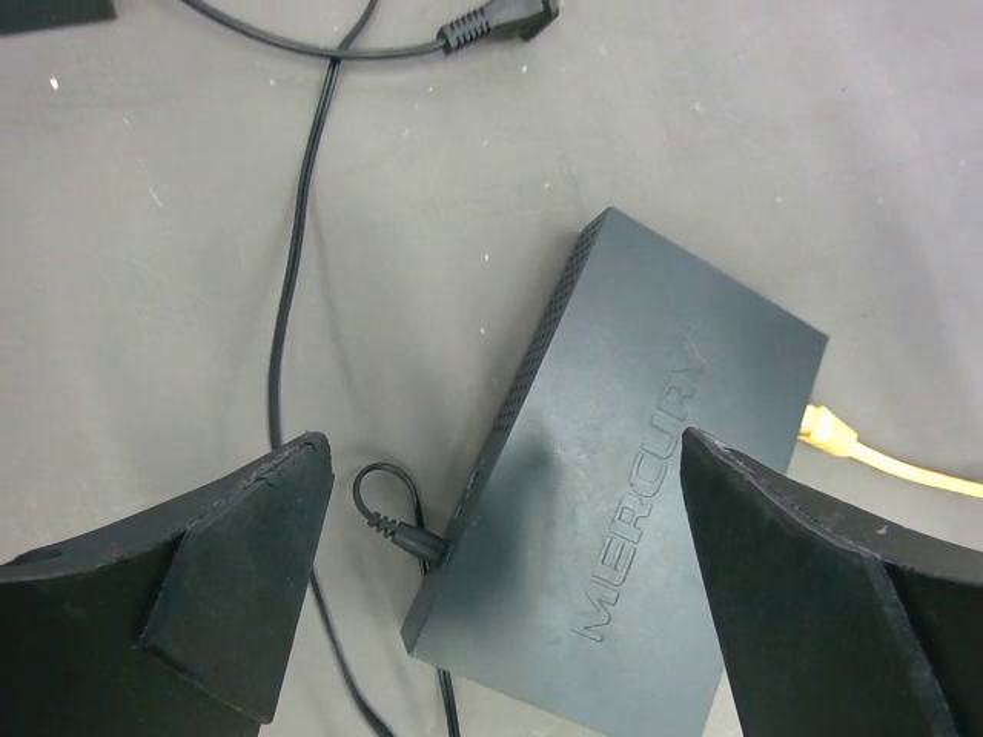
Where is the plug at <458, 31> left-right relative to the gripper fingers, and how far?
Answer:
left 0.017 meters
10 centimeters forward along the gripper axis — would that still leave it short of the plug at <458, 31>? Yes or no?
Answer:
yes
